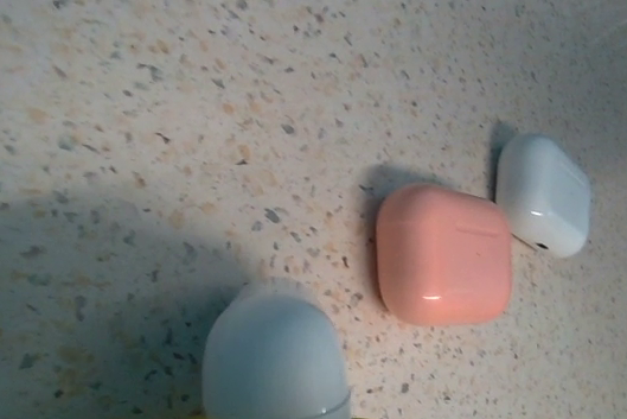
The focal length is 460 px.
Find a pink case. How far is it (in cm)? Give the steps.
Pixel: (445, 258)
Endpoints: (444, 189), (444, 324)
Span in pixels = 324 - 189 = 135 px
Actual span: about 4.2 cm
Depth = focal length * actual span / span in pixels = 460 * 4.2 / 135 = 14.3 cm
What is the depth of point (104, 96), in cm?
9.9
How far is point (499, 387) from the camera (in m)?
0.188
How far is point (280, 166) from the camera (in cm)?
12.7
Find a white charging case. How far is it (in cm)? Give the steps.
Pixel: (542, 186)
Endpoints: (540, 248), (547, 138)
Span in pixels = sqrt((547 - 540)^2 + (248 - 138)^2) = 110 px
Actual span: about 4.6 cm
Depth = focal length * actual span / span in pixels = 460 * 4.6 / 110 = 19.2 cm
